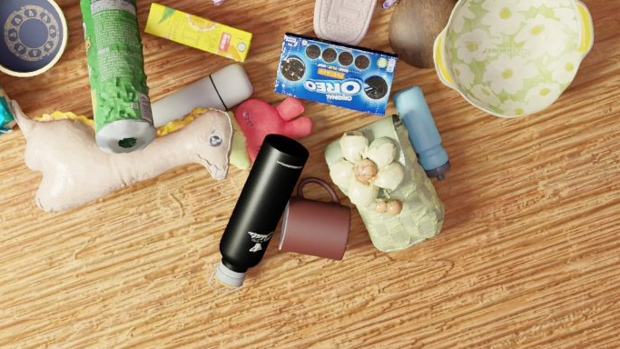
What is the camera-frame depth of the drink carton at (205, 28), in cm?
108.7
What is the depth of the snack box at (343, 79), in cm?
108.7
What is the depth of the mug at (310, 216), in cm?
110.8
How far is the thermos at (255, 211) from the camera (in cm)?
109.2
